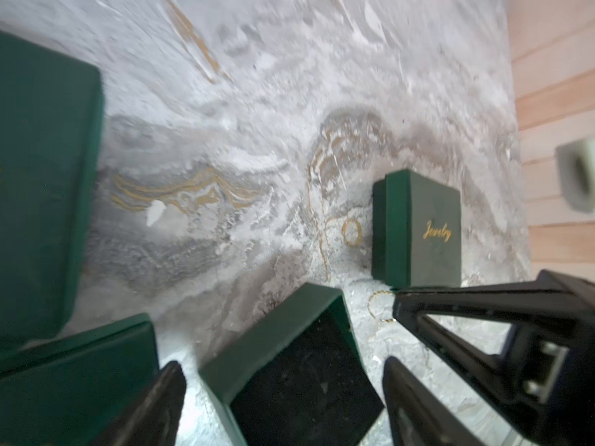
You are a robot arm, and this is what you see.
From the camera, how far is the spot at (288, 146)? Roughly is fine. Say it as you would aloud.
Seventeen centimetres
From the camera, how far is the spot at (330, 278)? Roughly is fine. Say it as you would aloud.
Eighteen centimetres
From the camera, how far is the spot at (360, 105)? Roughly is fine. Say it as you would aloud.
Twenty-two centimetres
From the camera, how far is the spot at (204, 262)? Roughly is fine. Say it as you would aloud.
Thirteen centimetres
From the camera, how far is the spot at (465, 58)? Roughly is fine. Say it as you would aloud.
Thirty-six centimetres
